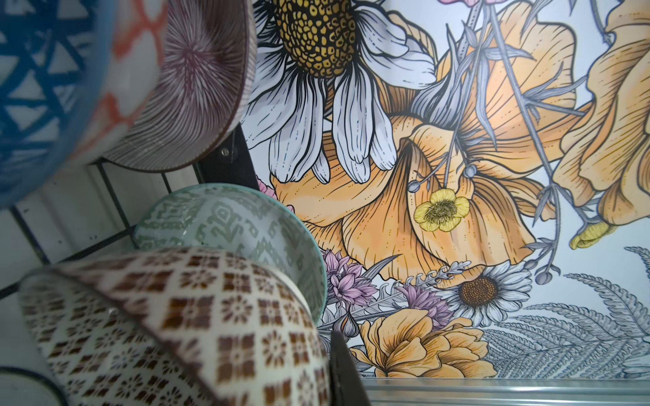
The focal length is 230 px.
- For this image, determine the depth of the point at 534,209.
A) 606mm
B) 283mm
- B) 283mm
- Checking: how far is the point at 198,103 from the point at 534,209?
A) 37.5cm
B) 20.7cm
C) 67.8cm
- A) 37.5cm
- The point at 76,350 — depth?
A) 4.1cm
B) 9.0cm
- B) 9.0cm
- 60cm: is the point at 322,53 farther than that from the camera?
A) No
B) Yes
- A) No
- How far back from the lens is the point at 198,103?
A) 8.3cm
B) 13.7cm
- B) 13.7cm
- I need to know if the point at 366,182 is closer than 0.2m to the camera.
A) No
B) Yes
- A) No
